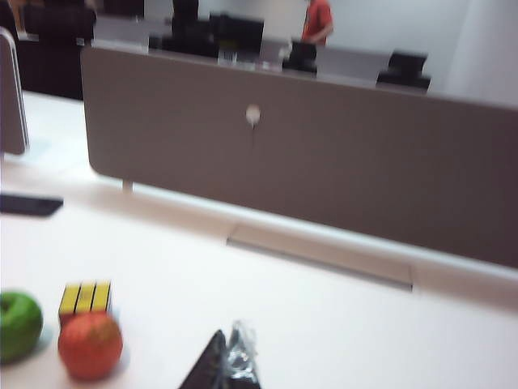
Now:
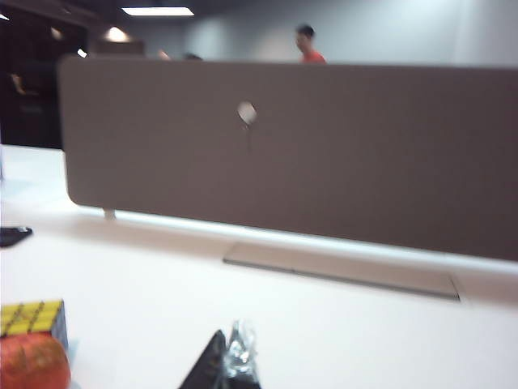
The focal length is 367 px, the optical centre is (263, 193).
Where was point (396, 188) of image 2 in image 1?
[375, 191]
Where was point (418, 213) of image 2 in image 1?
[390, 213]
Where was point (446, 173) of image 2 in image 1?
[417, 184]
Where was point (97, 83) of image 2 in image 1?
[119, 73]
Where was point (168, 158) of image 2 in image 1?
[181, 145]
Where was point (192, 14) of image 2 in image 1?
out of view
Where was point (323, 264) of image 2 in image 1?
[308, 249]
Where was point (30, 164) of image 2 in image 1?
[43, 117]
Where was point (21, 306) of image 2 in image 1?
[81, 288]
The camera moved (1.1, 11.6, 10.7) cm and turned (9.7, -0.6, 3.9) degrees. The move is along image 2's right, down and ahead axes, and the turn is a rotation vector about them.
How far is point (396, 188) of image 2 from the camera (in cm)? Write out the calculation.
Same point in image 1: (375, 191)
Lens distortion: small
Without the rotation = (375, 191) rotated by (-9.7, 0.6, -3.9) degrees = (382, 246)
Shift in y = 246 − 188 = 58 px
Pixels from centre = 246 − 193 = 53 px
Depth = (focal length × move down − pixels from centre × move ahead) / shift = (367 × 11.6 − 53 × 10.7) / 58 = (4257.2 − 567.1) / 58 = 3690.1 / 58 = 63.6 cm
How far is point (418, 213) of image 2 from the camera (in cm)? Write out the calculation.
Same point in image 1: (390, 213)
Lens distortion: small
Without the rotation = (390, 213) rotated by (-9.7, 0.6, -3.9) degrees = (400, 267)
Shift in y = 267 − 213 = 54 px
Pixels from centre = 267 − 193 = 74 px
Depth = (focal length × move down − pixels from centre × move ahead) / shift = (367 × 11.6 − 74 × 10.7) / 54 = (4257.2 − 791.8) / 54 = 3465.4 / 54 = 64.2 cm
